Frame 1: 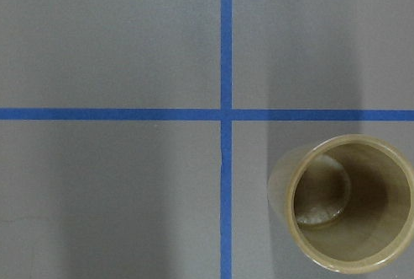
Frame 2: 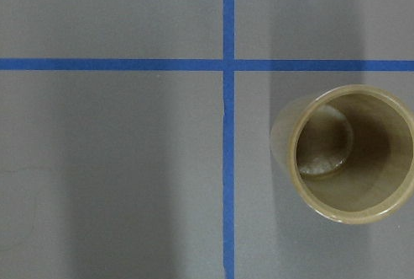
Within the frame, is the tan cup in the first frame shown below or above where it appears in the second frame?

Below.

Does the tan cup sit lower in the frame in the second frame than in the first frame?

No.

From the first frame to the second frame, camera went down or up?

Down.

